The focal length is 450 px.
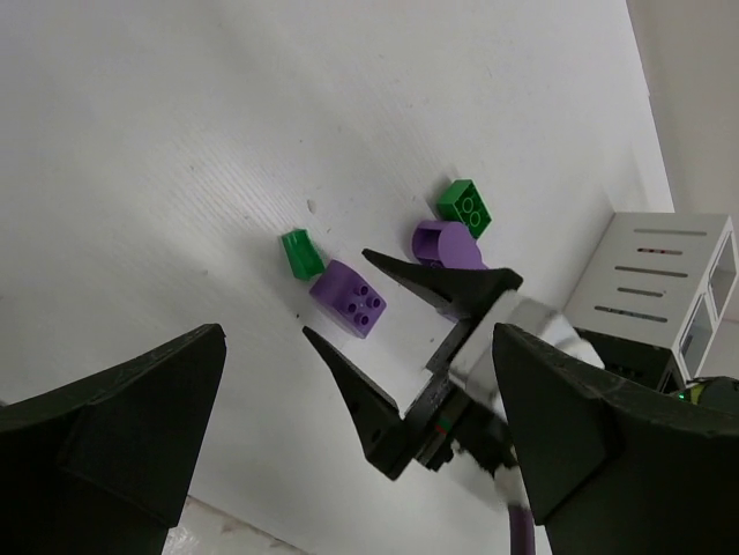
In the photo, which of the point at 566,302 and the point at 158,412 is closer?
the point at 158,412

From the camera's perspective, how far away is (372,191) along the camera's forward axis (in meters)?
0.350

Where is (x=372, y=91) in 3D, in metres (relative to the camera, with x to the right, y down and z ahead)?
(0.000, -0.143, 0.336)

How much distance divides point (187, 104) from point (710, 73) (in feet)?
2.183

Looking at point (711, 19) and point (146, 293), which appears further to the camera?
point (711, 19)

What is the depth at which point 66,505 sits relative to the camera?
0.248 ft

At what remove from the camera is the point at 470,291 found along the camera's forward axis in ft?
0.749

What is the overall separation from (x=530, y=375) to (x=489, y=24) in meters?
0.391

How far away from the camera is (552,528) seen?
103mm

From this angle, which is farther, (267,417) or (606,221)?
(606,221)

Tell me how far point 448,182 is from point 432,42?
0.114 m

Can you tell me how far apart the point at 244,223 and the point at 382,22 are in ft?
0.605

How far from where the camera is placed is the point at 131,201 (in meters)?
0.249

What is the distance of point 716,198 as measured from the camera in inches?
28.57

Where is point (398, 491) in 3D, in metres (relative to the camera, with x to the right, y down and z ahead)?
(0.025, 0.195, 0.422)

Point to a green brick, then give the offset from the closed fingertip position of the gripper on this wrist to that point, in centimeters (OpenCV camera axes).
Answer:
(467, 206), offset (8.8, -8.4, 24.4)

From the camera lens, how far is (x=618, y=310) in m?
0.517

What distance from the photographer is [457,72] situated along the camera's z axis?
0.388 meters
